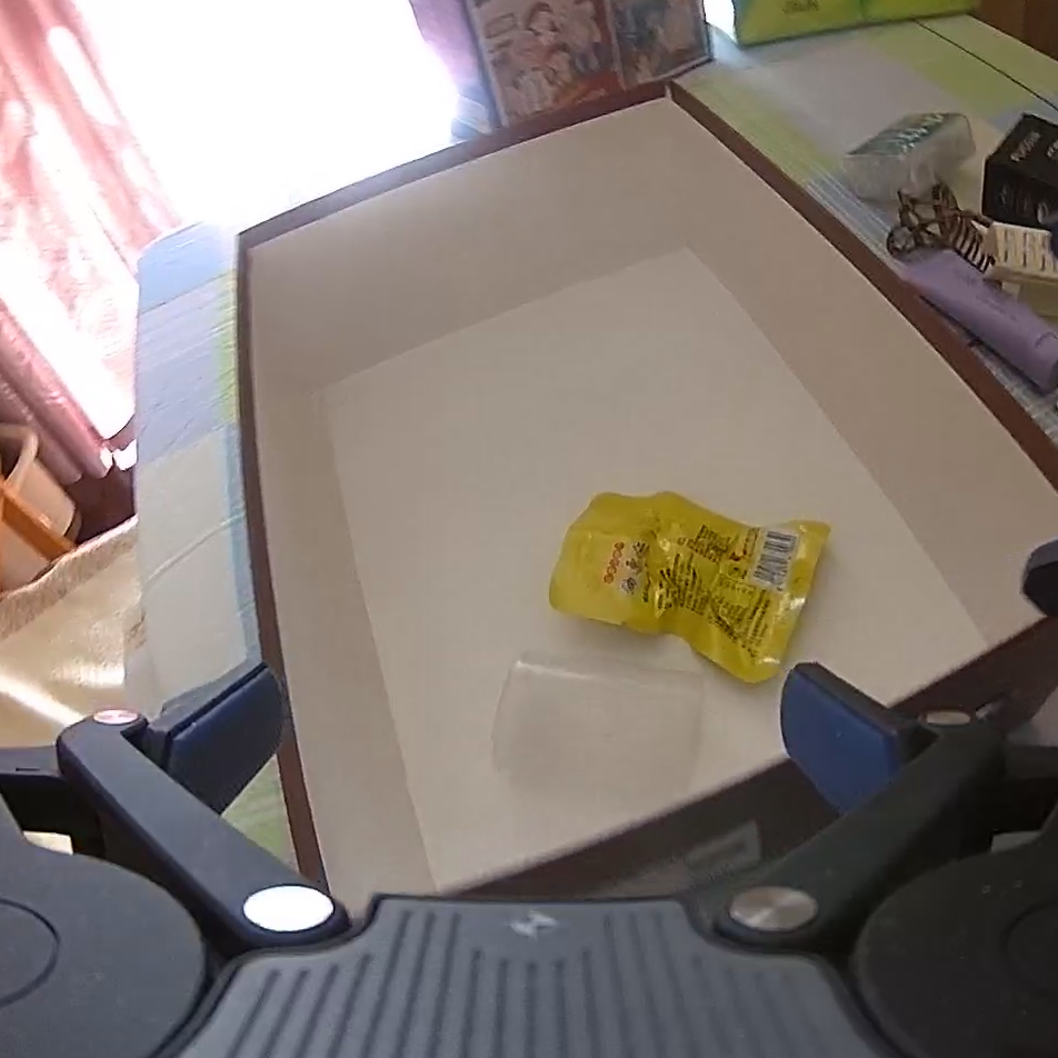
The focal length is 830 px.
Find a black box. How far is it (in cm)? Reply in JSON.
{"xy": [1050, 169], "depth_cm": 40.5}
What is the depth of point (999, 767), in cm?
8.0
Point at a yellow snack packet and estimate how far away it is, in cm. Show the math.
Position in the image: (689, 582)
Edge pixels: (567, 529), (803, 609)
Span in the image = √((803 - 567)² + (609 - 529)²) = 249 px
Physical span ≈ 10.4 cm
Depth = focal length × physical span / span in the image = 830 × 10.4 / 249 = 34.7 cm
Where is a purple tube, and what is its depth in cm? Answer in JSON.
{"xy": [989, 310], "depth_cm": 38.2}
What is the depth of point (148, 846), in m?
0.067
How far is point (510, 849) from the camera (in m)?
0.290
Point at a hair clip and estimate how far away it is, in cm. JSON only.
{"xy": [928, 216], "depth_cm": 44.4}
